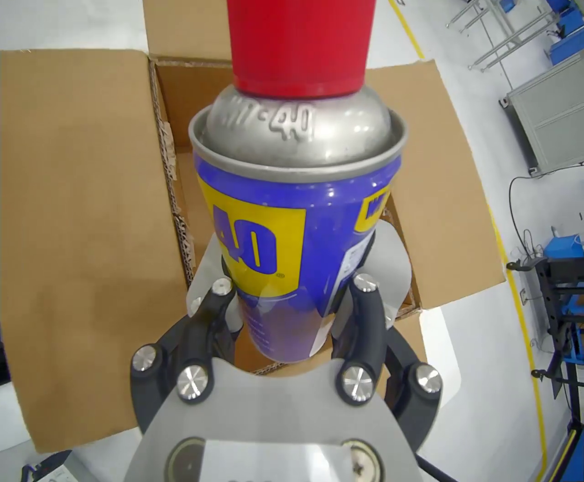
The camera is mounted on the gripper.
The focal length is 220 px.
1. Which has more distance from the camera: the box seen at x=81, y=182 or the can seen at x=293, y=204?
box
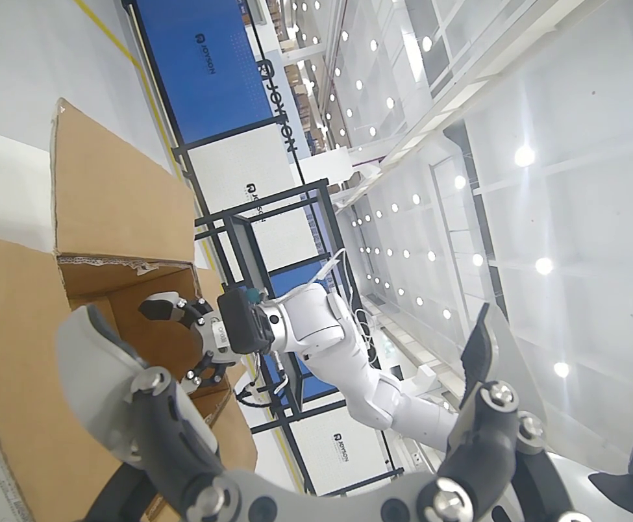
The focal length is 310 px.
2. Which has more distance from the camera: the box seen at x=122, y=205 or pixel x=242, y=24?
pixel x=242, y=24
